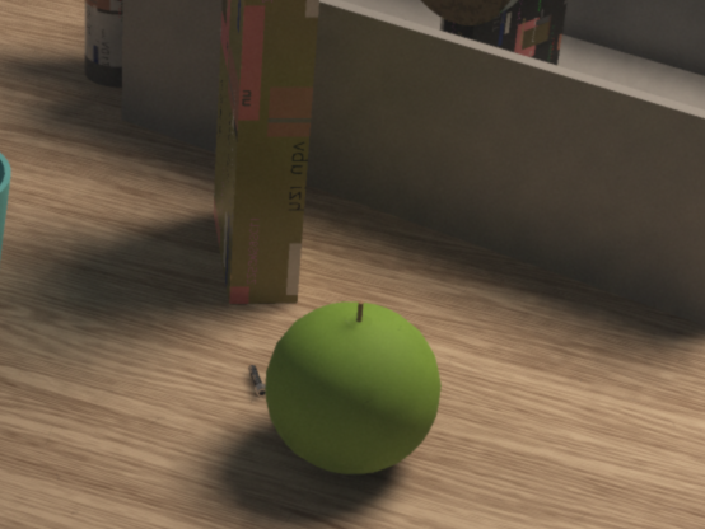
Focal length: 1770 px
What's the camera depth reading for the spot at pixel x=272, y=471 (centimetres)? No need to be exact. 84 cm.
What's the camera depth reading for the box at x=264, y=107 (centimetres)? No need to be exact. 89 cm.
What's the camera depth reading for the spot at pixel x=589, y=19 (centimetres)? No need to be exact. 125 cm.
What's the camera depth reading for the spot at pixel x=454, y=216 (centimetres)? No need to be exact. 102 cm.
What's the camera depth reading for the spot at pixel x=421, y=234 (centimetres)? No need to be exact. 103 cm.
